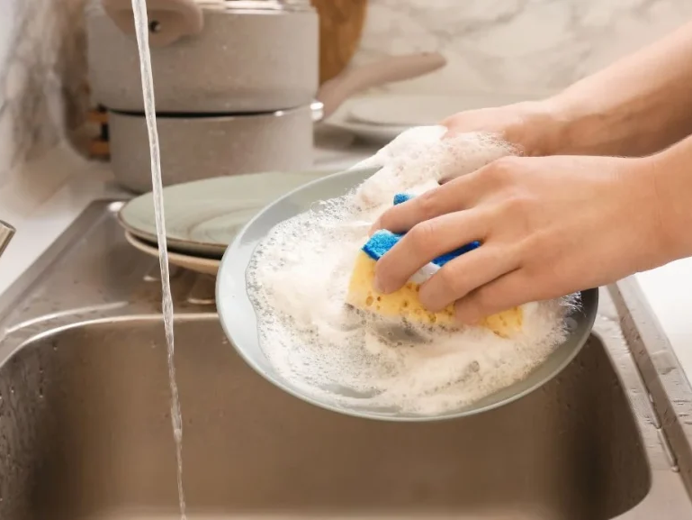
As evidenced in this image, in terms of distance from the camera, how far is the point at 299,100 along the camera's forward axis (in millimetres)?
991

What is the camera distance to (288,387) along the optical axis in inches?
20.1

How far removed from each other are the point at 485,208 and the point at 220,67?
0.50 metres

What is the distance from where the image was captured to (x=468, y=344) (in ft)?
1.81

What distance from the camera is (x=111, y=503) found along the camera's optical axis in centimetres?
71

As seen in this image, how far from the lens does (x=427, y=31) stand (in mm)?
1473

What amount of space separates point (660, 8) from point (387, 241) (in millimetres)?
1113

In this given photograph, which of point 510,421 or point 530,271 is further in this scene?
point 510,421

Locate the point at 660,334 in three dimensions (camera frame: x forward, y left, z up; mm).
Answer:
(634, -231, -55)

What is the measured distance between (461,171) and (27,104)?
23.0 inches

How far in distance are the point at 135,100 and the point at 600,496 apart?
628mm

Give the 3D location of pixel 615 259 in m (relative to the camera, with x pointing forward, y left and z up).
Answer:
(0.46, -0.14, 0.00)

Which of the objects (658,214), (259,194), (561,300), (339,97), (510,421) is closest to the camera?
(658,214)

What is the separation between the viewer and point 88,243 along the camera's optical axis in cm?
86

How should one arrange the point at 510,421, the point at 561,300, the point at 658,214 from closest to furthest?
the point at 658,214 < the point at 561,300 < the point at 510,421

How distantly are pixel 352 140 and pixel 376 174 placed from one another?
69cm

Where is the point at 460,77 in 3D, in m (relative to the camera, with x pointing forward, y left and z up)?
(1.50, -0.20, 0.32)

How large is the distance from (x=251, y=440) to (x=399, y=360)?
210 mm

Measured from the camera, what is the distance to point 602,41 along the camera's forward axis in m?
1.47

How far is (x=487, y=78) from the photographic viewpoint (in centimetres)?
149

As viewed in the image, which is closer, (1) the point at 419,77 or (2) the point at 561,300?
(2) the point at 561,300

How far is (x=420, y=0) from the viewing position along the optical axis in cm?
146

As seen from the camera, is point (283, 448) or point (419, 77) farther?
point (419, 77)
